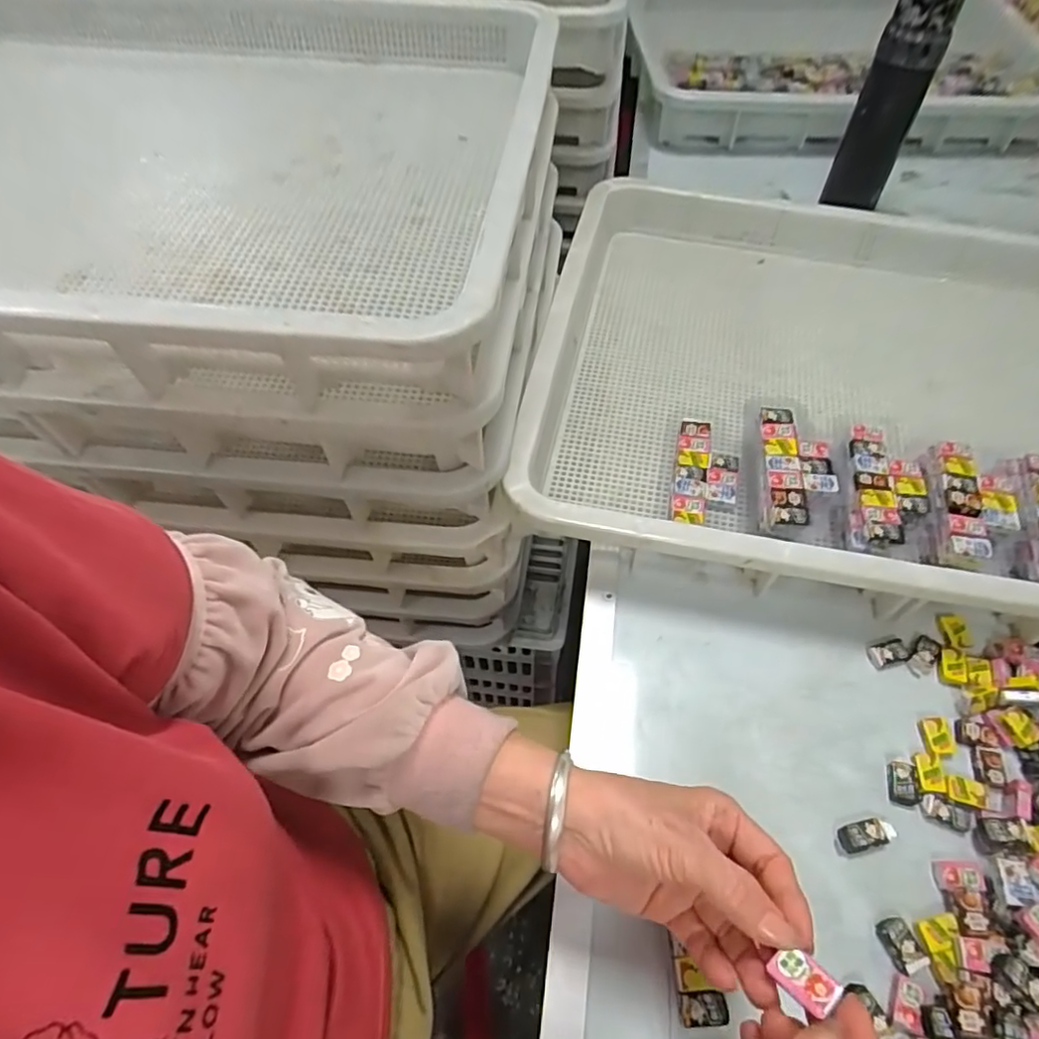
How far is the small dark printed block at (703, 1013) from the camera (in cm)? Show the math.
Edge pixels: (677, 1009), (729, 1010)
Real span ≈ 2.9 cm
Apparent span = sqrt((729 - 677)^2 + (1010 - 1009)^2) = 52 px
Focal length ≈ 600 px
Depth = focal length * real span / apparent span = 600 * 2.9 / 52 = 33.5 cm
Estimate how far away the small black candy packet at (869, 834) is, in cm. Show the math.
Edge pixels: (835, 843), (893, 828)
Real span ≈ 3.9 cm
Apparent span = sqrt((893 - 835)^2 + (843 - 828)^2) = 60 px
Depth = focal length * real span / apparent span = 600 * 3.9 / 60 = 39.0 cm
